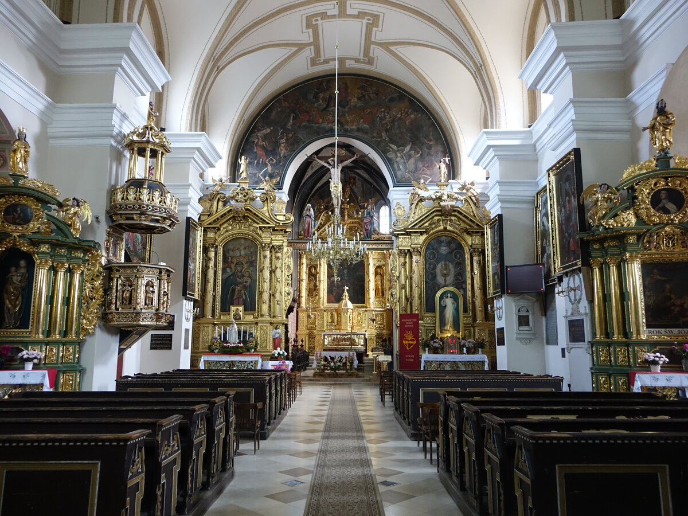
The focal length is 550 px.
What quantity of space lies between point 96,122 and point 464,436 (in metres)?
7.31

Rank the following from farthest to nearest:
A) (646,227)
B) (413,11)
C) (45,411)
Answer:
(413,11) → (646,227) → (45,411)

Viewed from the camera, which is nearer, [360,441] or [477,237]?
[360,441]

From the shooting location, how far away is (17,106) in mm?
7977

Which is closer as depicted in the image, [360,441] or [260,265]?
[360,441]

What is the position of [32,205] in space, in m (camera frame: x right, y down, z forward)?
(-4.19, -0.71, 7.45)

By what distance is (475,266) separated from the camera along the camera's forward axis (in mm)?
16312

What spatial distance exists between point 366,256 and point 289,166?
7.83m

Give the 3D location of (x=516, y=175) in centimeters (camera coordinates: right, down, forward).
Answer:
(385, -184, 1234)

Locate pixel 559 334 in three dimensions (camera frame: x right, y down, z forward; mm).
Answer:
(3958, 1404, 10133)

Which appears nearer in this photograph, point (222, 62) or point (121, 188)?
point (121, 188)

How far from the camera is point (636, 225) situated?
761 cm

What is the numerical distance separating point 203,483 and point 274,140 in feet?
47.8

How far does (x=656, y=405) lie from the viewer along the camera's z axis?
4.66 metres

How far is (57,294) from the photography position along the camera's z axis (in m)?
7.65

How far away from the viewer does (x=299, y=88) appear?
60.2 feet

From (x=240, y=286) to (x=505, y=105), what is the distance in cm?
879

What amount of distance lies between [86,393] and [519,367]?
8500 mm

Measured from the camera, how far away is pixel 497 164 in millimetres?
12336

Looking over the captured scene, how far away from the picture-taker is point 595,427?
3545 millimetres

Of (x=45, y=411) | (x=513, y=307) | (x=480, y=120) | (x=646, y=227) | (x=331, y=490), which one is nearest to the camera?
(x=45, y=411)

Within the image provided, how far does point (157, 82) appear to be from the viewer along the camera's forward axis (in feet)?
33.0

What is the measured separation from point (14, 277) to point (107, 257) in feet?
4.58
